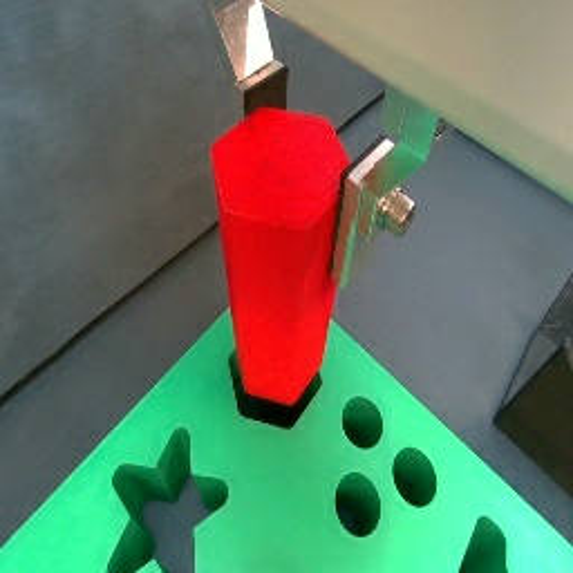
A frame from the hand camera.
How far away from the viewer does the surface at <271, 285> sit? Roughly is fine. 13 centimetres
how far apart the surface at <70, 160> and the surface at <271, 285>
Roughly is fine. 20 centimetres
Can you see whether the surface at <442, 280> or the surface at <327, 135> is farther from the camera? the surface at <442, 280>
From where this photo was taken, how far away is the surface at <265, 451>? Roughly is fine. 18 centimetres
From where this photo was taken, how far away is the surface at <14, 193>? Roughly is fine. 23 centimetres
What's the depth to the surface at <70, 160>? Roughly is fine. 25 centimetres
How far into the scene is the surface at <390, 276>, counting from the camera? Roughly is fine. 30 centimetres
